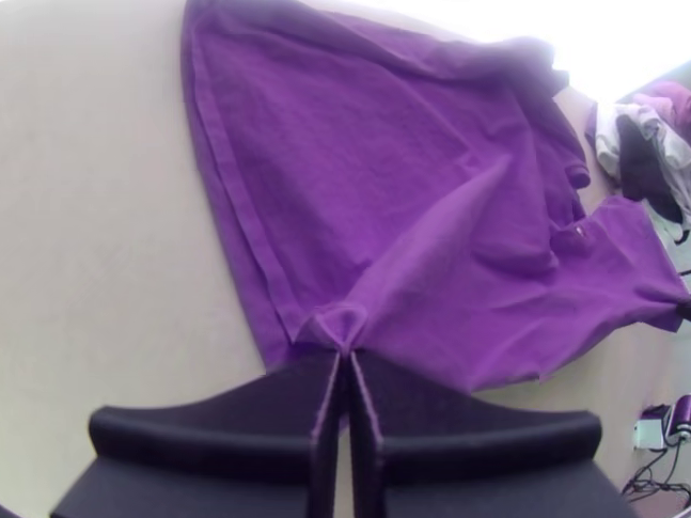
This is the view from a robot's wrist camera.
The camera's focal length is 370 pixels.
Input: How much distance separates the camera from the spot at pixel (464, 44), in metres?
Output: about 0.368 metres
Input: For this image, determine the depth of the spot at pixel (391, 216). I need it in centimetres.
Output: about 29.0 centimetres
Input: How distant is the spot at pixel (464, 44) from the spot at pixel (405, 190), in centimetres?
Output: about 22.7 centimetres
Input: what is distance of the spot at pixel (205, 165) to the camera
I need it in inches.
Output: about 9.4 inches
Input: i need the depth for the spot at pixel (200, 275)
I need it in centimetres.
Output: about 22.5 centimetres
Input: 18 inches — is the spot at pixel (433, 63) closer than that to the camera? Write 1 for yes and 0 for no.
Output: 1
